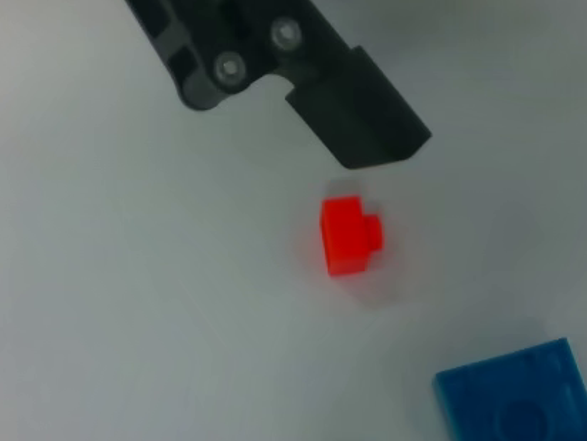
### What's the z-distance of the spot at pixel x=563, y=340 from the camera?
Approx. 20.4 centimeters

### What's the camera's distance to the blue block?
Approx. 19.8 centimeters

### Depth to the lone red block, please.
Approx. 20.7 centimeters

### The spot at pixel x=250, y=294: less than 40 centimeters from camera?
Yes

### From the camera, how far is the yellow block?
There isn't a yellow block in this view.

